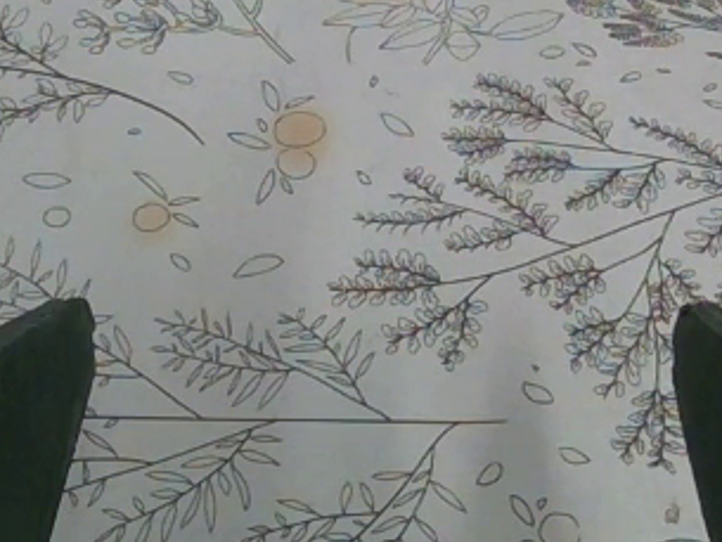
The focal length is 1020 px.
Along the viewing direction, how far away is the point at x=195, y=152, in inches?
It's roughly 9.8 inches from the lens.

Along the viewing direction, how far away is the point at x=692, y=228, in inches?
It's roughly 9.3 inches from the lens.

Along the viewing direction, how far away is the point at x=67, y=190, in inches?
It's roughly 9.7 inches from the lens.

